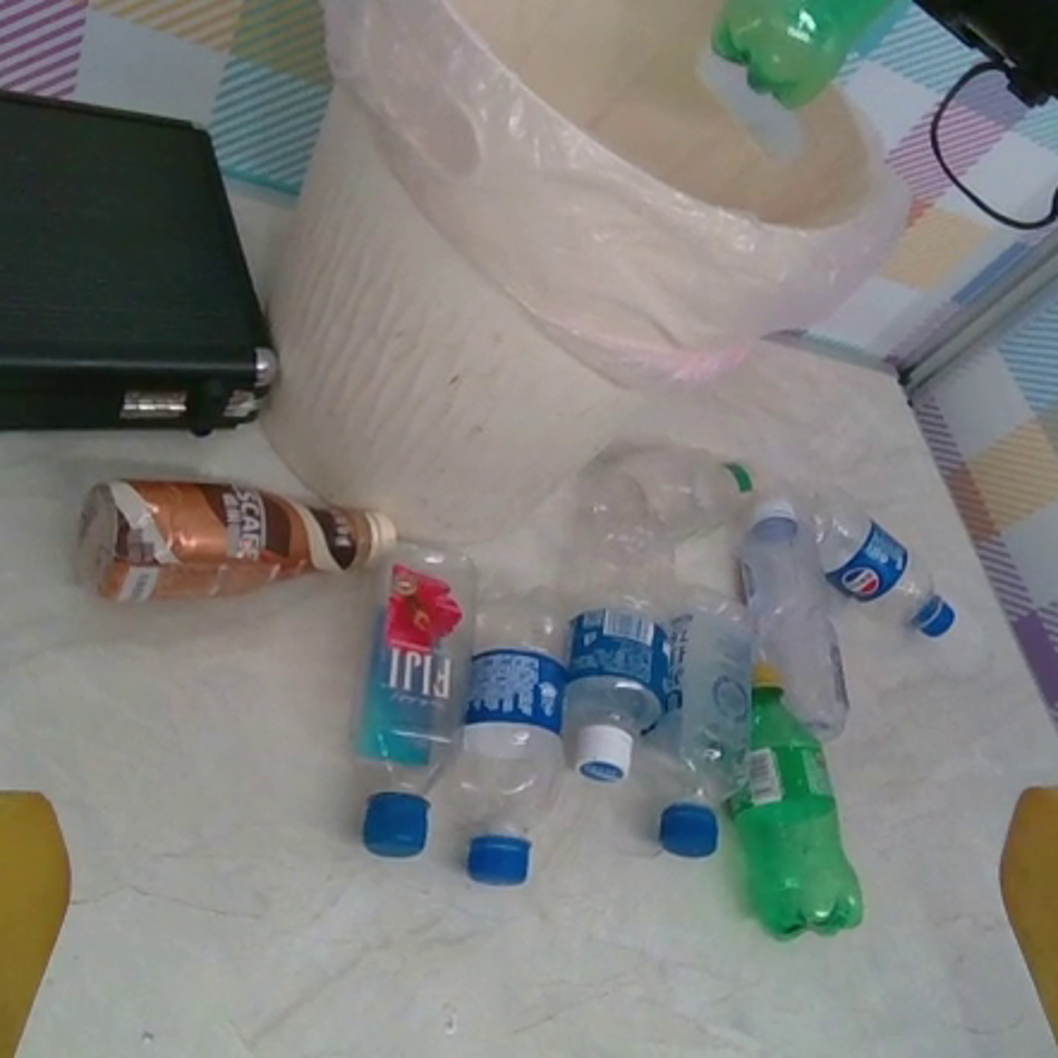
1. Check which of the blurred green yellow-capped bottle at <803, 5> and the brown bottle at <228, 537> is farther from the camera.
The brown bottle
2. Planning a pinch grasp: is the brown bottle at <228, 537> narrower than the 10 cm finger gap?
Yes
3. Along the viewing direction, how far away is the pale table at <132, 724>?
44.6 cm
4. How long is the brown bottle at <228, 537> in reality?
16.4 cm
